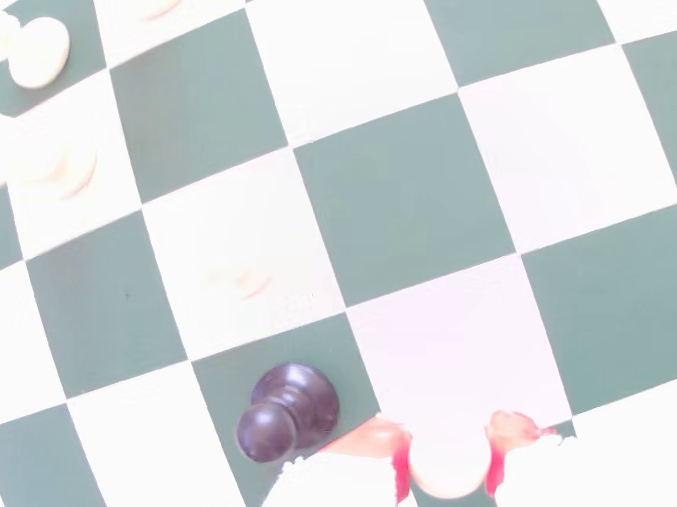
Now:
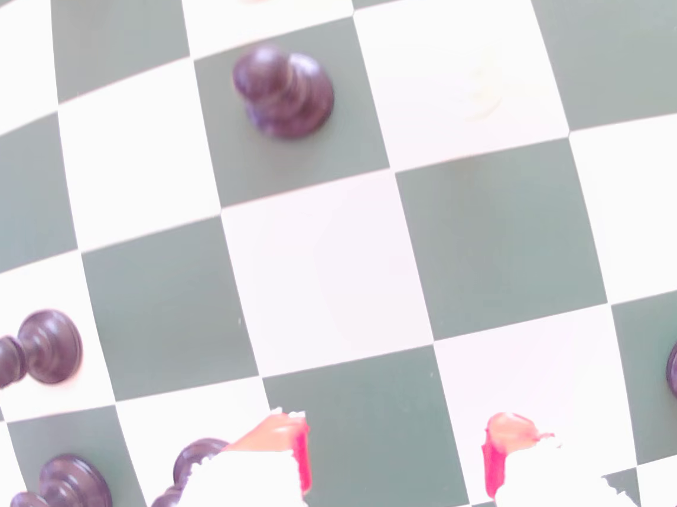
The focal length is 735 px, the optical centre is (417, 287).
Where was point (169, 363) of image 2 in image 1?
out of view
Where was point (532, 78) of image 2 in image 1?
[532, 366]
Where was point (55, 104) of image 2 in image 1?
[63, 397]
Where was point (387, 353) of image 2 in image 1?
out of view
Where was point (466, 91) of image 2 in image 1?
[467, 387]
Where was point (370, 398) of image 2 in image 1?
out of view
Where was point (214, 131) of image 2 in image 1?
[226, 436]
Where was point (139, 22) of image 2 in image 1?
[128, 319]
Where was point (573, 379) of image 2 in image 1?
out of view
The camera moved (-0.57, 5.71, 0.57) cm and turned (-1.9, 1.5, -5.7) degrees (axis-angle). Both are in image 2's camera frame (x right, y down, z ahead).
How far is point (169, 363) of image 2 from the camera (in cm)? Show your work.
Match in image 1: out of view, so can't triangulate
Estimated depth ~ 15.3 cm
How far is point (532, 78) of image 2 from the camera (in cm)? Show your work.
Match in image 1: (532, 366)
Lens distortion: too large to triangulate
Estimated depth ~ 14.6 cm
